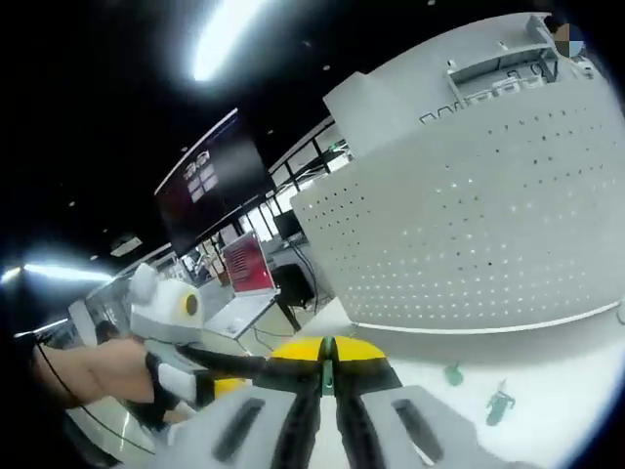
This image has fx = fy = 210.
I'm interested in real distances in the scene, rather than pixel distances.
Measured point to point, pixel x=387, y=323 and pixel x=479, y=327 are 21.8 centimetres apart.
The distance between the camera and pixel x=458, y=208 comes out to 24.5 centimetres.
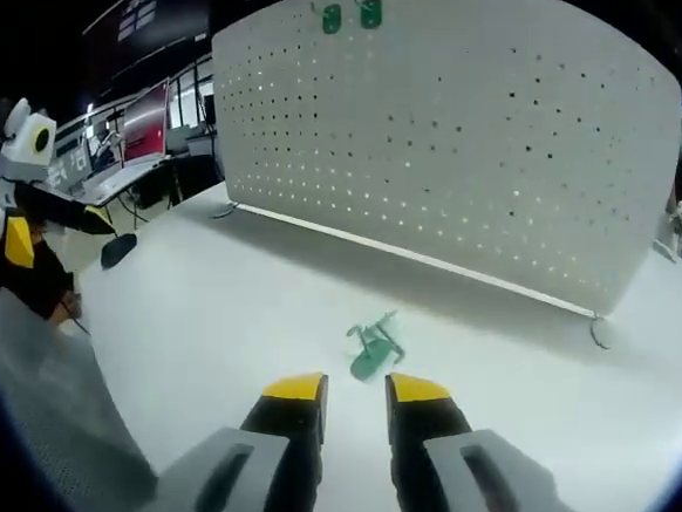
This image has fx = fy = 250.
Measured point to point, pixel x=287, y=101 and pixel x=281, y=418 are 35.6 centimetres apart.
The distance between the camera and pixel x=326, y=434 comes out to 15.3 centimetres.
